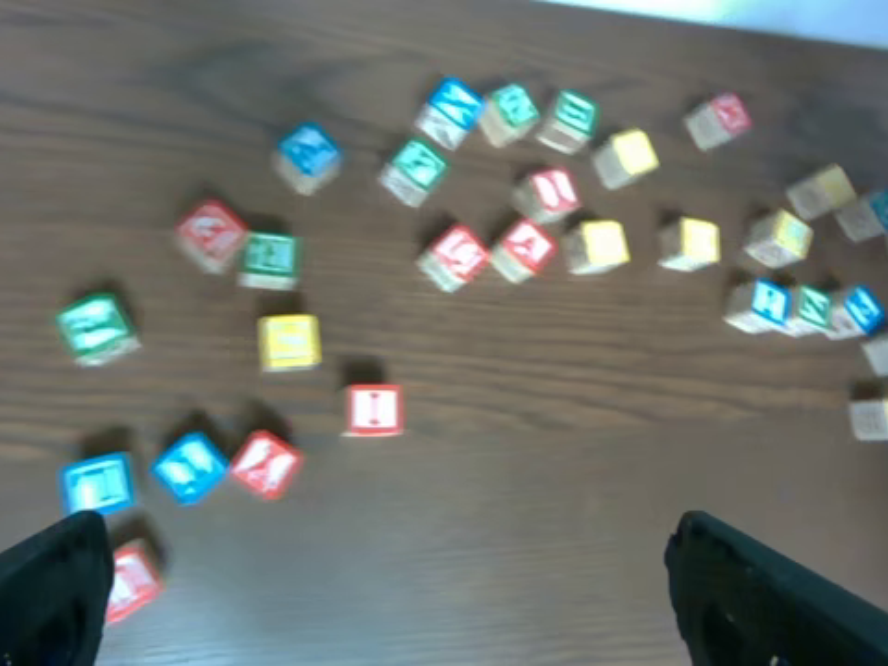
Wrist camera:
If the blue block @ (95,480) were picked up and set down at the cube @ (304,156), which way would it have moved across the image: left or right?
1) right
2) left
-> 1) right
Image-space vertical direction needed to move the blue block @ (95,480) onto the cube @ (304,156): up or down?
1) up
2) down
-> 1) up
